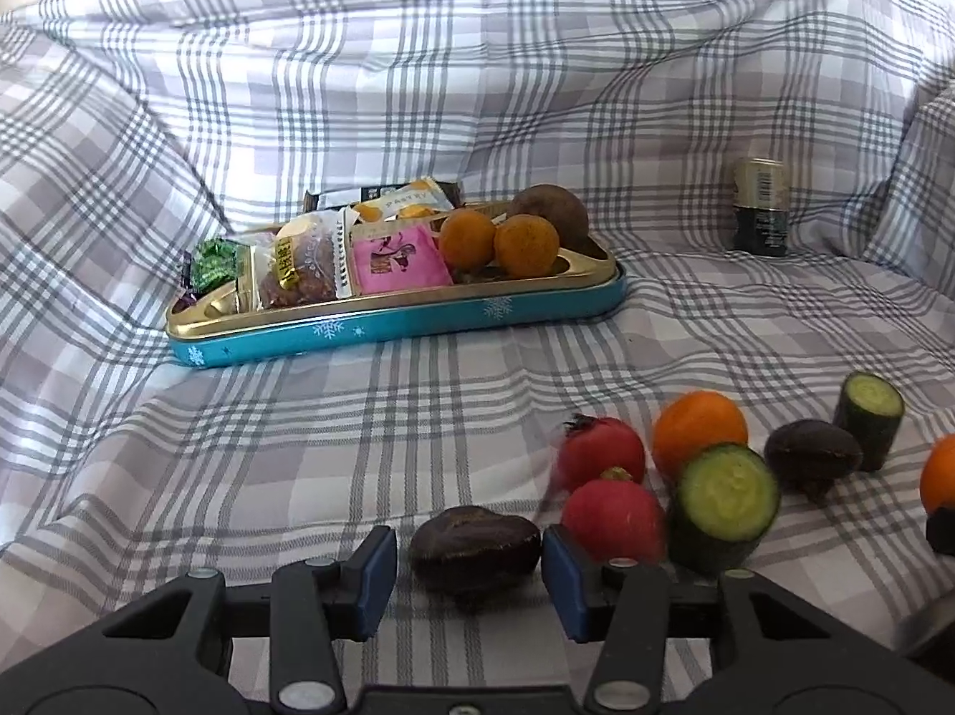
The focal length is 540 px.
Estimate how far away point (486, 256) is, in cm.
31.2
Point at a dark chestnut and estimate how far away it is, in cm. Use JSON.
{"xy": [474, 552], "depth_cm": 15.1}
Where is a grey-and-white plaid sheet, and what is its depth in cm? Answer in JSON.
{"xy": [390, 413], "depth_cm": 25.9}
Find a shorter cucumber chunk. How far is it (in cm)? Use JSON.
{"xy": [868, 420], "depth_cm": 19.0}
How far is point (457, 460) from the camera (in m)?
0.228
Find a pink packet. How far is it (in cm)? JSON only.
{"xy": [399, 259], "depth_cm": 32.2}
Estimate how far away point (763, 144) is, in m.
0.416
